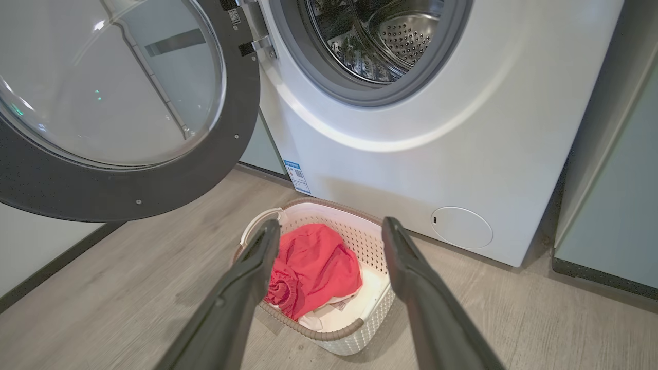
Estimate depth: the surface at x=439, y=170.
419 millimeters from the camera.
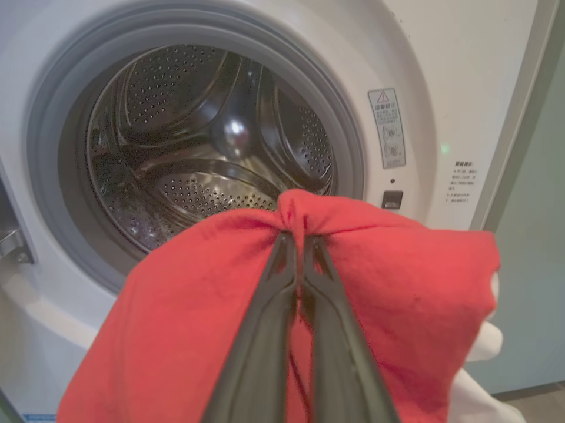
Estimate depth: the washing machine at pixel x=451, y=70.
235 millimeters from the camera.
